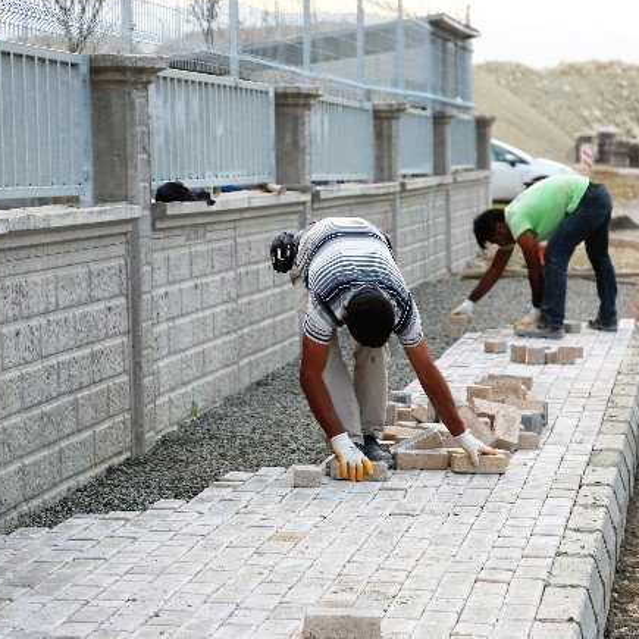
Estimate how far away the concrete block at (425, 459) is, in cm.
800.0
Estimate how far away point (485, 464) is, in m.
7.863
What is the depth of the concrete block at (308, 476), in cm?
761.3
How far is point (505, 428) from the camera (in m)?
8.609
